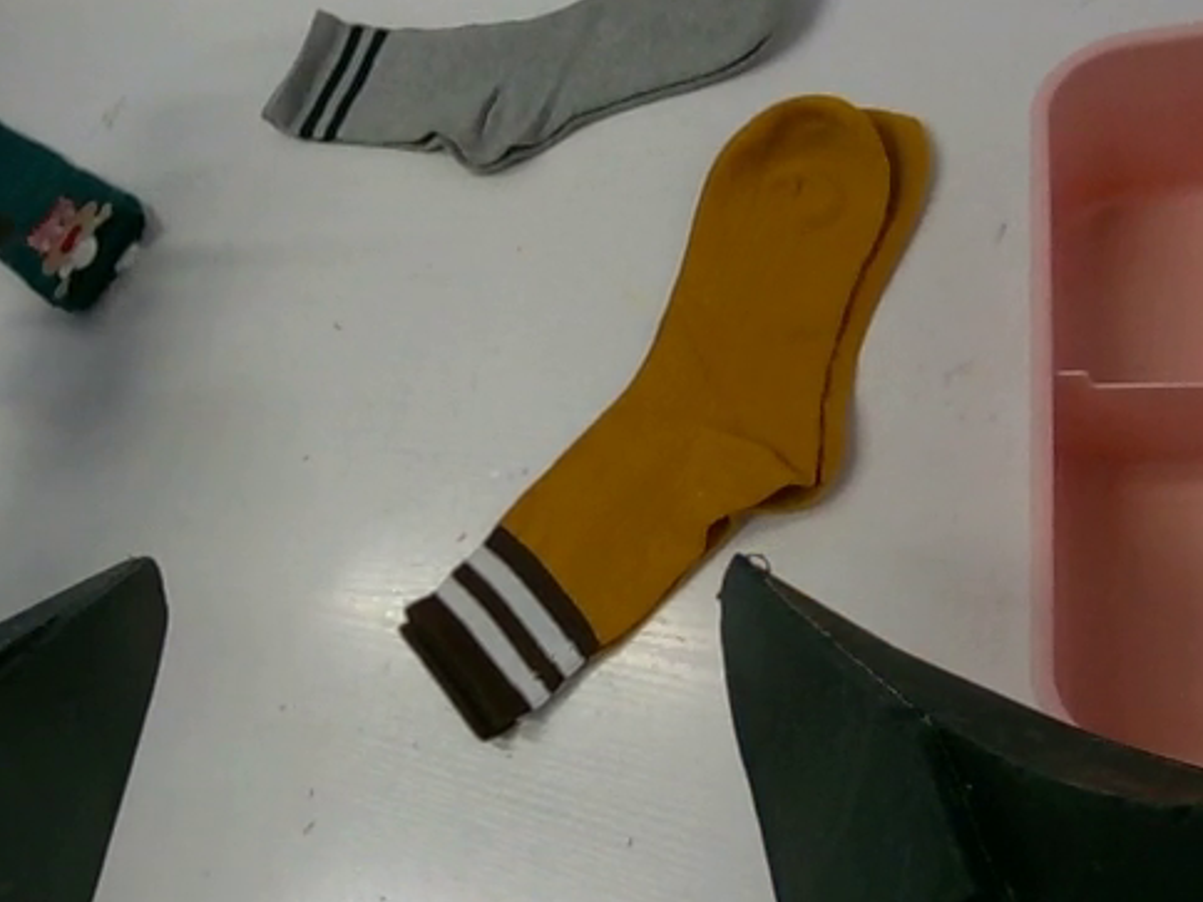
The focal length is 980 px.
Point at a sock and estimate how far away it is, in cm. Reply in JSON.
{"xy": [488, 95], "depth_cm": 52.1}
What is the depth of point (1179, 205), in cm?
36.0
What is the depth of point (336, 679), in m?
0.453
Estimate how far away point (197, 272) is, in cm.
58.9
